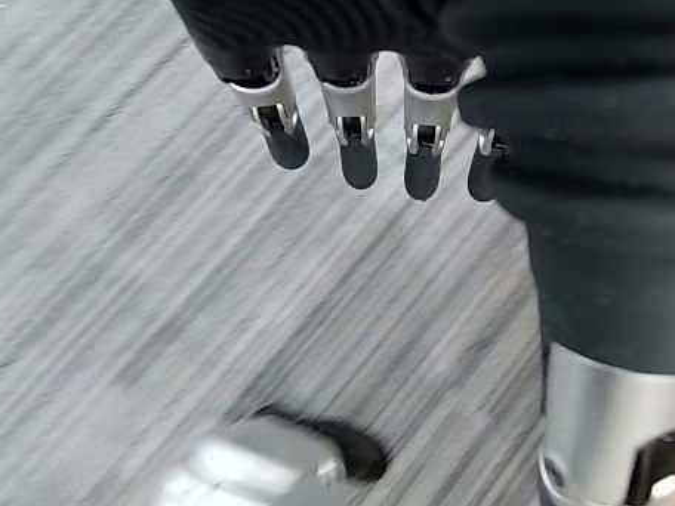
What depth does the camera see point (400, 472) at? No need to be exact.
24 in
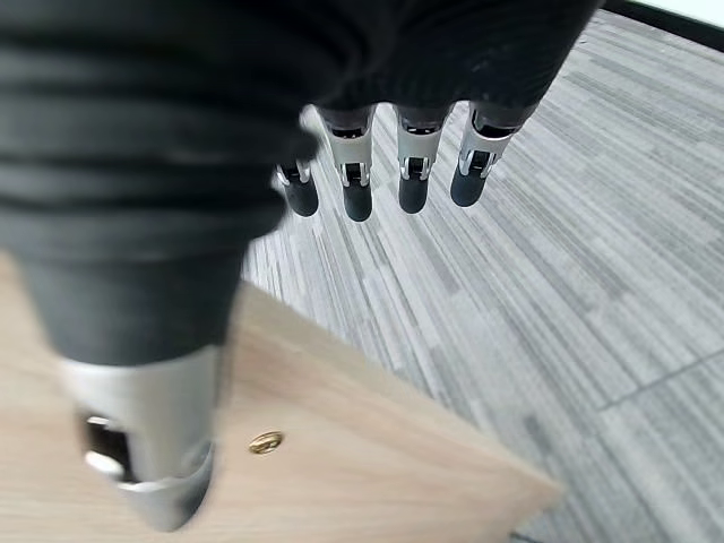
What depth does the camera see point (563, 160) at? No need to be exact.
34 in
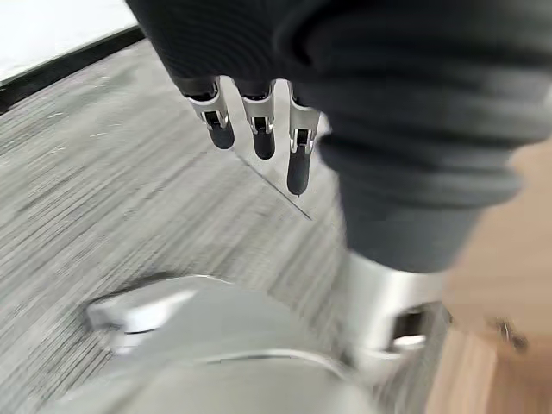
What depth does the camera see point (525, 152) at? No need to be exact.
18 in
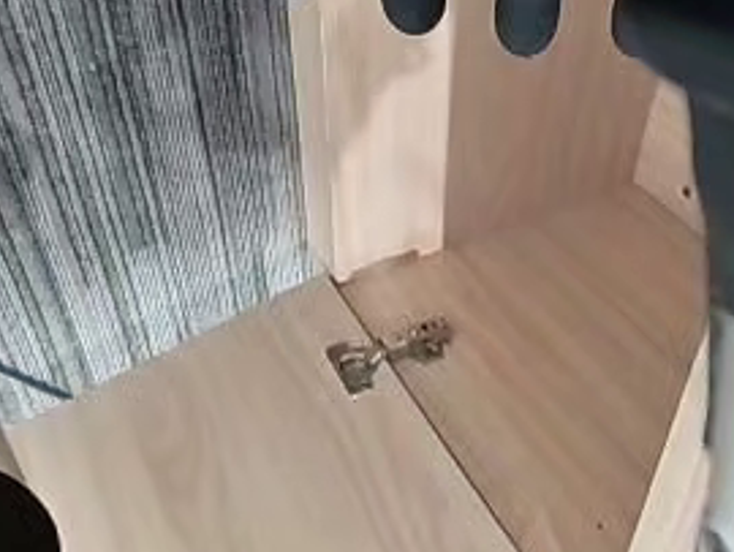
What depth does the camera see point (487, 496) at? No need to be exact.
24 in
